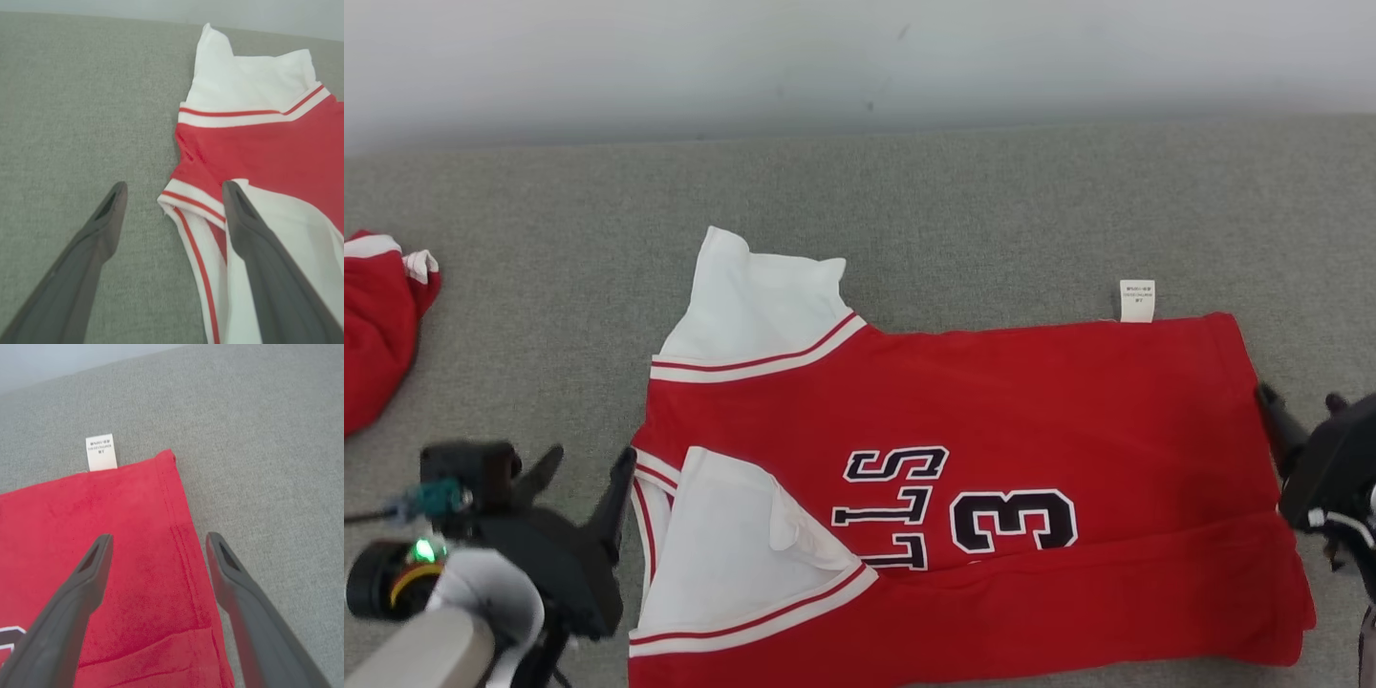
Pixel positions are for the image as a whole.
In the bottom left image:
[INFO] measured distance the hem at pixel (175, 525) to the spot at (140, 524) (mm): 31
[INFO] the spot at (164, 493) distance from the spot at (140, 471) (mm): 34
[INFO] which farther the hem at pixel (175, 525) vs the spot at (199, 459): spot at (199, 459)
